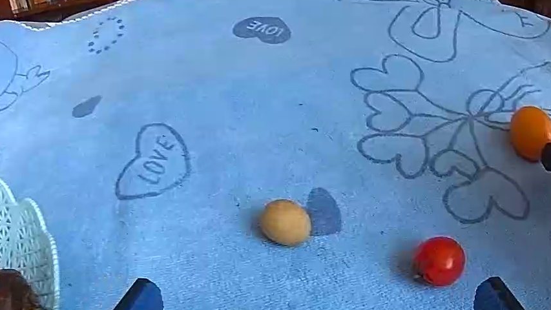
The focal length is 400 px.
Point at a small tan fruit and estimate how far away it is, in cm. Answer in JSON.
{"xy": [285, 219], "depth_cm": 21.3}
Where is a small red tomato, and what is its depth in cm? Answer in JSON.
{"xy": [439, 261], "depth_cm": 19.0}
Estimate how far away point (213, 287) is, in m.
0.201
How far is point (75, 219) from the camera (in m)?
0.233
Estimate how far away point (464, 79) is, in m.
0.356
